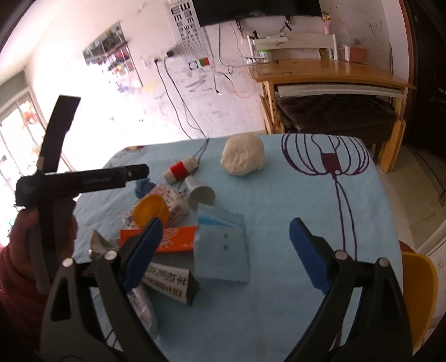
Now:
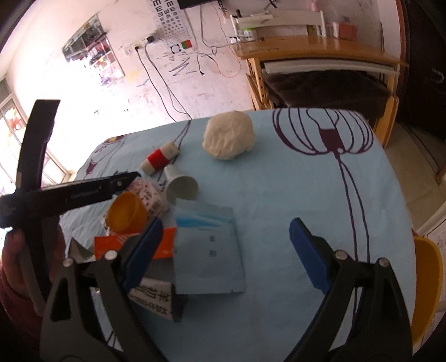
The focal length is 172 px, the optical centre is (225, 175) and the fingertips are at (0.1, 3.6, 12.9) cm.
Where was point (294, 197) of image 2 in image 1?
[295, 208]
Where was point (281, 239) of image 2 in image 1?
[281, 241]
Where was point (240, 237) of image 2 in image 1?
[248, 238]
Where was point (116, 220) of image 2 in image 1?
[140, 218]
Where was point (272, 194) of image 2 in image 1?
[277, 205]
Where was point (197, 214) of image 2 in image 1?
[214, 216]
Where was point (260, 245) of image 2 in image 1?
[263, 245]
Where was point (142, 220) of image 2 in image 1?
[165, 219]
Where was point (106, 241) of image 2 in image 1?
[130, 234]
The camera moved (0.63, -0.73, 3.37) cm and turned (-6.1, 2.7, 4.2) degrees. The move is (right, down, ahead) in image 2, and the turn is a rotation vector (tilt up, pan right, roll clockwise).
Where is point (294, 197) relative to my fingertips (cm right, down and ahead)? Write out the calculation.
In image 1: (295, 208)
Lens distortion: too large to triangulate
Estimated depth ~ 14.4 cm
Right of the camera ~ 6.1 cm
Down from the camera ~ 1.9 cm
Offset = (right, down, depth) - fingertips = (6.1, 1.9, 14.4) - (0.1, 3.6, 12.9) = (6.0, -1.7, 1.5) cm
Would the fingertips close on that exact spot? no
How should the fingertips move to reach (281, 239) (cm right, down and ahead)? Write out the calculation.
In image 1: (281, 241)
Lens distortion: small
With the camera's turn undone = (281, 241) rotated by (6.1, -2.7, -4.2) degrees = (274, 216)
Parallax in y = 216 - 239 = -23 px
Pixels from centre = 216 - 175 = 41 px
Depth = (focal length * move down - pixels from centre * move ahead) / parallax = (172 * (-0.73) - 41 * 3.37) / (-23) = (-125.56 - 138.17) / (-23) = -263.73 / (-23) = 11.5 cm
Right of the camera ~ 4.1 cm
Down from the camera ~ 4.7 cm
Offset = (right, down, depth) - fingertips = (4.1, 4.7, 11.5) - (0.1, 3.6, 12.9) = (4.0, 1.1, -1.4) cm
Would the fingertips close on that exact spot? maybe
